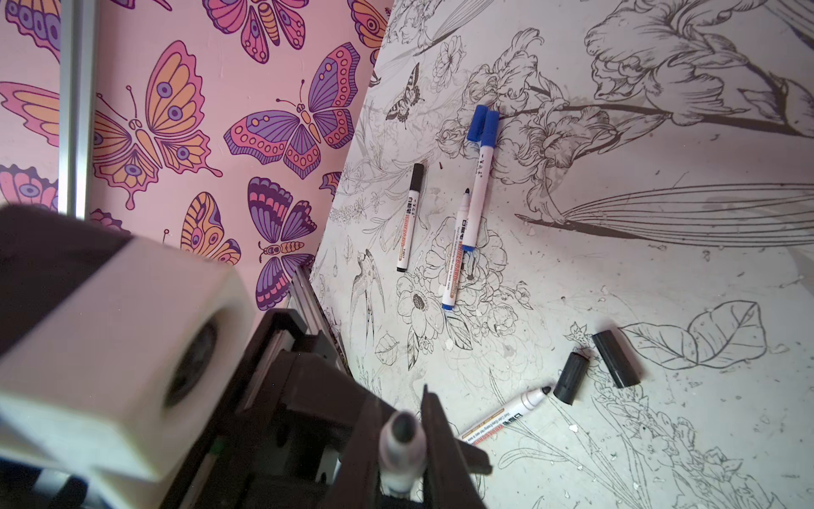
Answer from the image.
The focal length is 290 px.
<question>Should someone who says the loose blue cap at (475, 124) appears right of the gripper in the wrist camera view be corrected?</question>
<answer>no</answer>
<question>Turn the image a quarter turn counterclockwise. Which of the loose blue cap at (475, 124) or the black-capped pen at (410, 217) would then be further left?</question>
<answer>the loose blue cap</answer>
